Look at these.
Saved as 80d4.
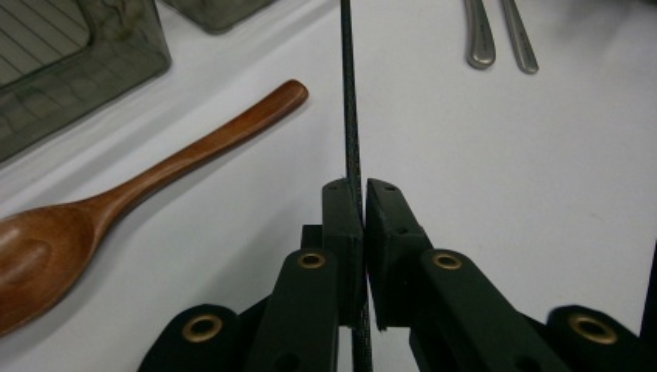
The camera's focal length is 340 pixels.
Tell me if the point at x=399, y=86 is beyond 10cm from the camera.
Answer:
yes
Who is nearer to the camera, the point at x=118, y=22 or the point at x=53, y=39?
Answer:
point at x=118, y=22
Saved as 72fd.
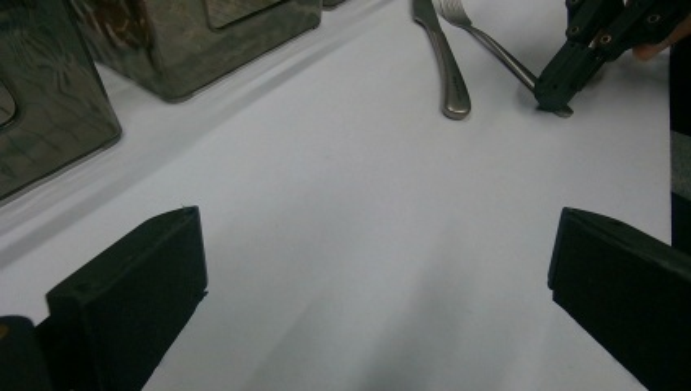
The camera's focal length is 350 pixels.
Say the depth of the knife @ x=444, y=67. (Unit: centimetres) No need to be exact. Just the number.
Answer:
26
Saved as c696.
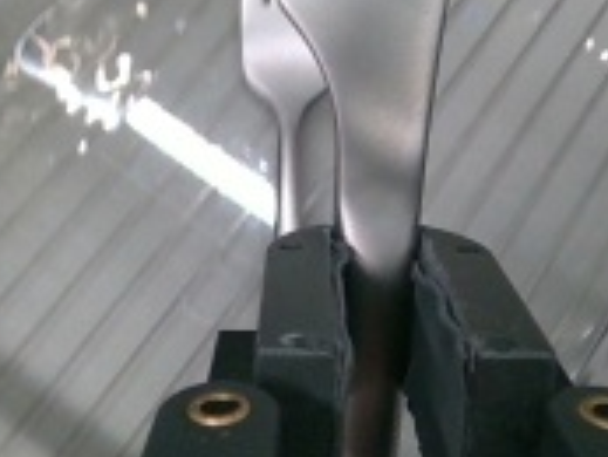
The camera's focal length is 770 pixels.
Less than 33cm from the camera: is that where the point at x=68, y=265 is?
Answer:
yes
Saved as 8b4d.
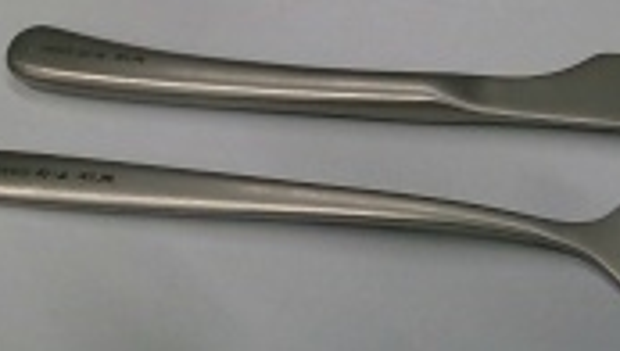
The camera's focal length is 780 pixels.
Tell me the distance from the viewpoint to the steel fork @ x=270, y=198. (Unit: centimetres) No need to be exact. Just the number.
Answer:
16
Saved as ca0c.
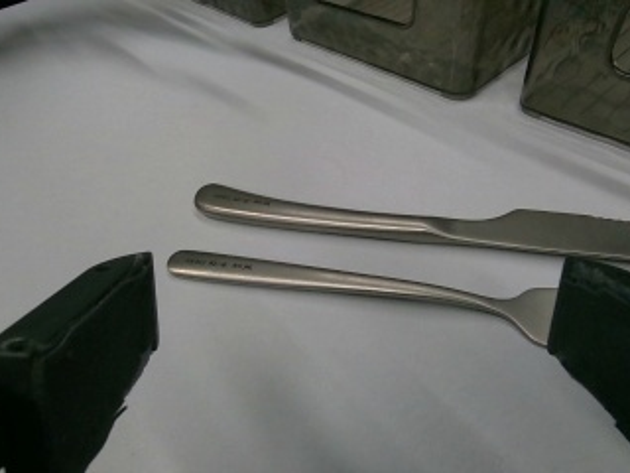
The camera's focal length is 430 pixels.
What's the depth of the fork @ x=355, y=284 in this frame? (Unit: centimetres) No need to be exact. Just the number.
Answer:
16
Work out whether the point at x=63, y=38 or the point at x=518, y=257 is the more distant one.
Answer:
point at x=63, y=38
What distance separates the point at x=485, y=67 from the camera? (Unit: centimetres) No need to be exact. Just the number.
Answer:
22
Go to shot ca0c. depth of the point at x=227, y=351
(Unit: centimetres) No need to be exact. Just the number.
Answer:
15
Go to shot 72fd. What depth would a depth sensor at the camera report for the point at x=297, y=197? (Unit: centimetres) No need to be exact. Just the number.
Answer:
17
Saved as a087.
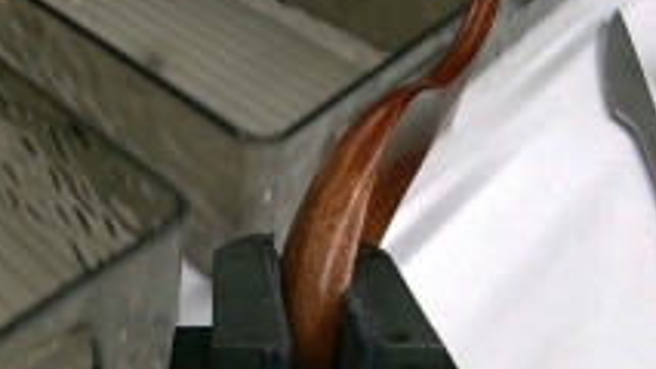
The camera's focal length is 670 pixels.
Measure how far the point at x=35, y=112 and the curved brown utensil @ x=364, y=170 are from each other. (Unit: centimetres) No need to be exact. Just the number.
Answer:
13
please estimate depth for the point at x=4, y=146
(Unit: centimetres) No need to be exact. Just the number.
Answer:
22
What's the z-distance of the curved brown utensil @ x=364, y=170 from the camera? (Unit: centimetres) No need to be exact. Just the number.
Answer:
10
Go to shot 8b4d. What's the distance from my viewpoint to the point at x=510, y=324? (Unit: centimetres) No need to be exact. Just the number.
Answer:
14
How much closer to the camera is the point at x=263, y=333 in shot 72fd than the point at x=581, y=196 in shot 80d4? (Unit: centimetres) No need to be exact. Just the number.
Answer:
5
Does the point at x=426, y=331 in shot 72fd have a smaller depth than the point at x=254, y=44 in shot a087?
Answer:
yes
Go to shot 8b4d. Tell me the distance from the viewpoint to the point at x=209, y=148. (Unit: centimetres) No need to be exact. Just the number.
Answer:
17
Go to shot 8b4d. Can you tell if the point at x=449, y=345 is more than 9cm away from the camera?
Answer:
yes
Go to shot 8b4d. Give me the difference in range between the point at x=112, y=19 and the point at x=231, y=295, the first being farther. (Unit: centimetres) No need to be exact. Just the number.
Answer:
5
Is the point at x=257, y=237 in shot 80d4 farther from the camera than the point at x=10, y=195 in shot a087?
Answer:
no
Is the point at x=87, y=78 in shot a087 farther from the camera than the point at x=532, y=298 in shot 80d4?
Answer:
yes
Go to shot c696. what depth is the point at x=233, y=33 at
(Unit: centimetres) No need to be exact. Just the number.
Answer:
19
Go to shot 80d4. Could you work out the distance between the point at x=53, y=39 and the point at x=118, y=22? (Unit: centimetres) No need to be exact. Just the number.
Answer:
7
